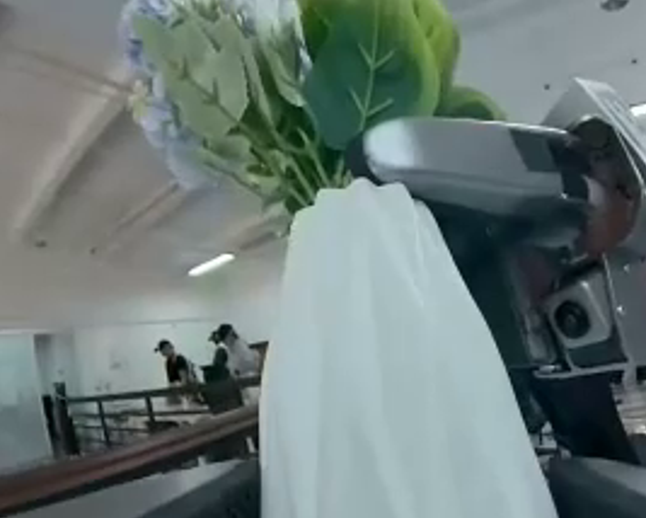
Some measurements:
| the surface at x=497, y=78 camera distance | 139 inches |
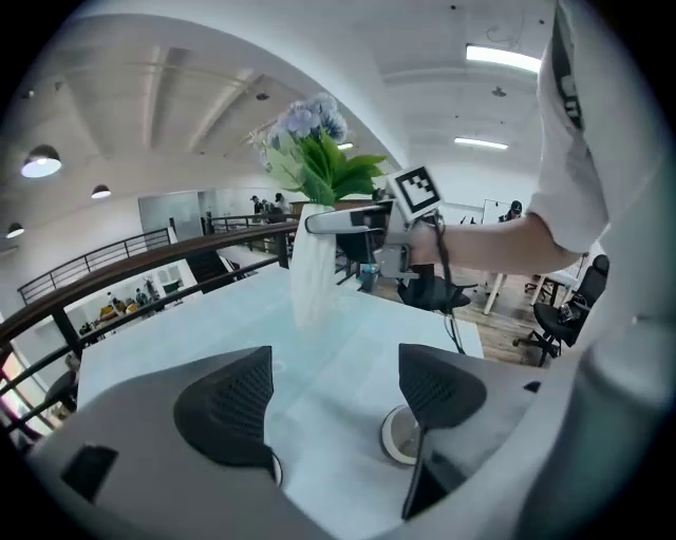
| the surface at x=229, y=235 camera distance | 30 inches |
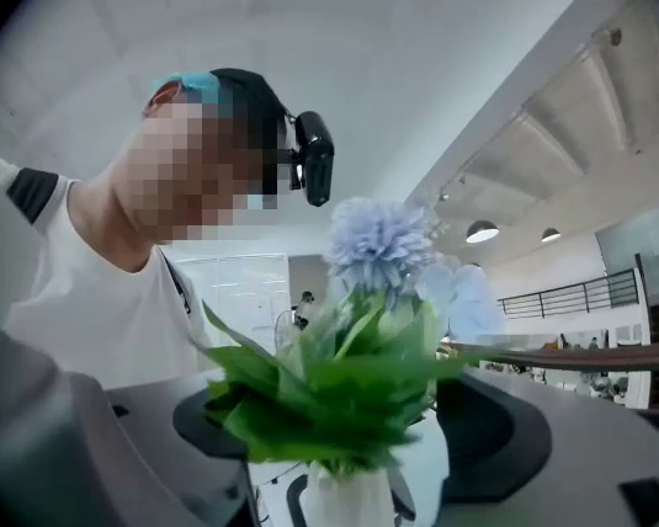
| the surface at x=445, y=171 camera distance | 44 inches |
